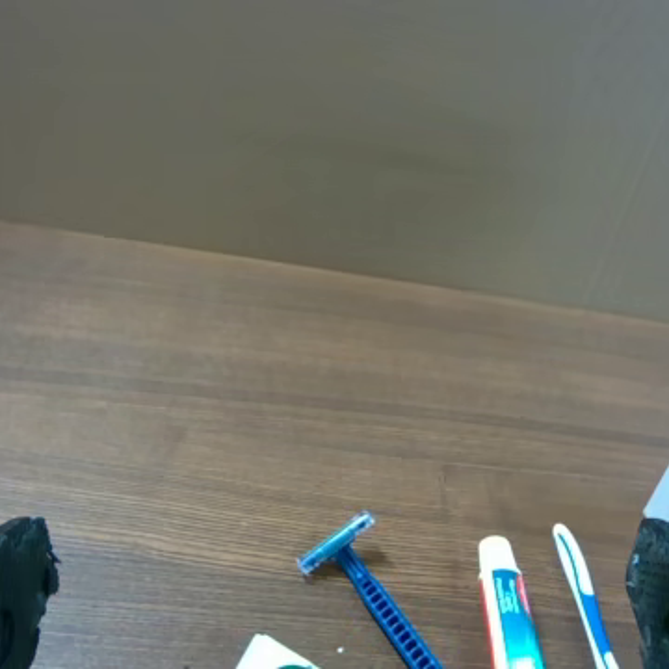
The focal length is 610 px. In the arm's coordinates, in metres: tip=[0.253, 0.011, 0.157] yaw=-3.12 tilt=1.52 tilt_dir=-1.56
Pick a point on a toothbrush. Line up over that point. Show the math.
Toothbrush: at (575, 565)
Going straight down, the gripper lands: below the picture
Offset right in the picture ≈ 0.148 m
Offset up in the picture ≈ 0.147 m
Picture right, in the arm's axes = (cos(yaw), sin(yaw)) = (cos(-3.12), sin(-3.12)) = (-1.000, -0.022)
Picture up, in the arm's axes = (-sin(yaw), cos(yaw)) = (0.022, -1.000)
Move = offset right · picture right + offset up · picture up = 0.148 · (-1.000, -0.022) + 0.147 · (0.022, -1.000) = (-0.145, -0.150) m
Goal = tip + move = (0.253, 0.011) + (-0.145, -0.150) = (0.108, -0.139) m
Length of the move = √((-0.145)² + (-0.150)²) = 0.209 m
Lined up already (within 0.02 m)? 0.209 ≥ 0.02, so no
